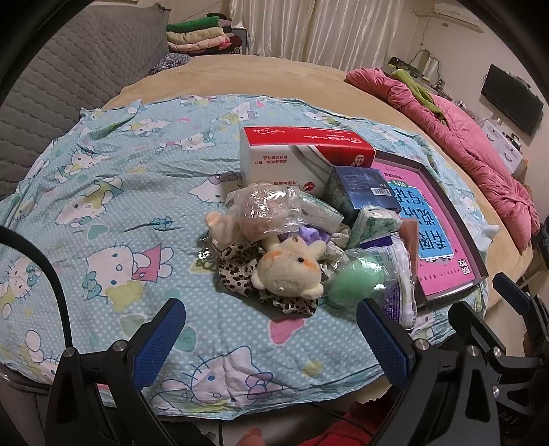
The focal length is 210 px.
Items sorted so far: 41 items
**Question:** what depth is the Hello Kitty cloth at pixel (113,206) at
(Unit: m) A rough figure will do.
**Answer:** 0.23 m

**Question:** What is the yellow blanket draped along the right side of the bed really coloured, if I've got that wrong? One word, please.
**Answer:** Pink

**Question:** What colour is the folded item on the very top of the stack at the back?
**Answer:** The folded item on top of the stack is green.

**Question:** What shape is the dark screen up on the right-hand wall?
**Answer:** A flat rectangle

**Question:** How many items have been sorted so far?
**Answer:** So far, 41 items have been sorted.

